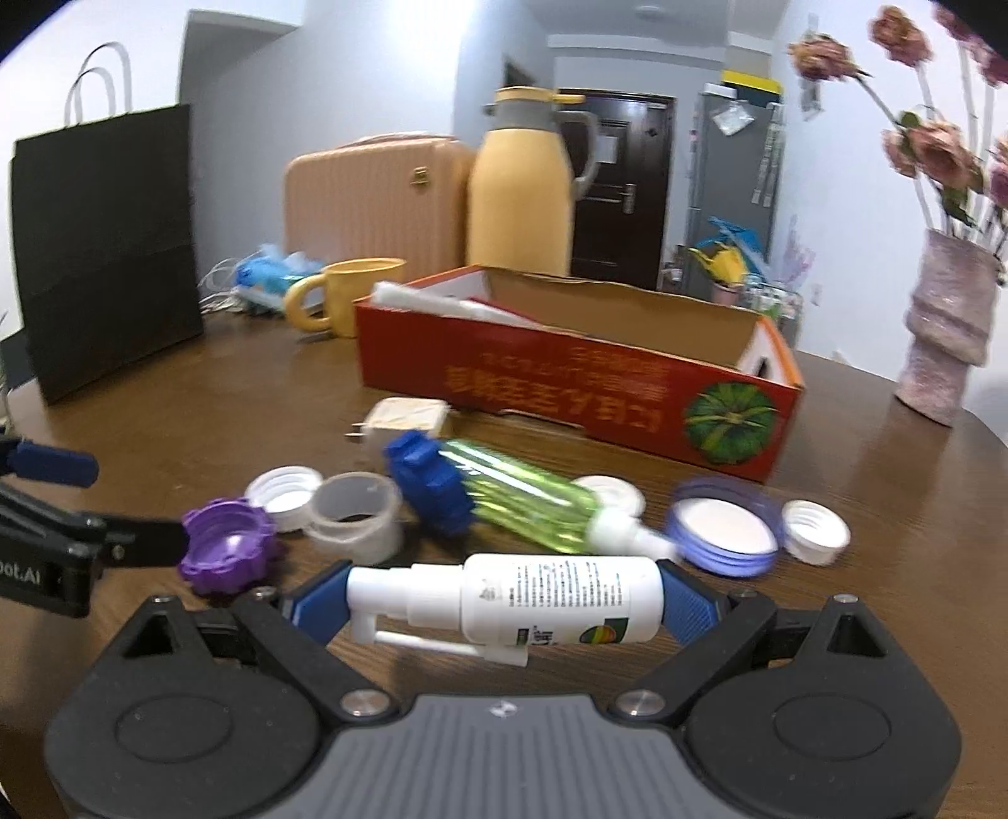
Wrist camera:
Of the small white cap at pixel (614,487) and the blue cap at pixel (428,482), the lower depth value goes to the blue cap.
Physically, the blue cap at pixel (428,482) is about 5.1 centimetres in length.
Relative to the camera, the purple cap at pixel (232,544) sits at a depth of 19.6 centimetres.
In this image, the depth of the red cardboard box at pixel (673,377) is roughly 26.8 centimetres.
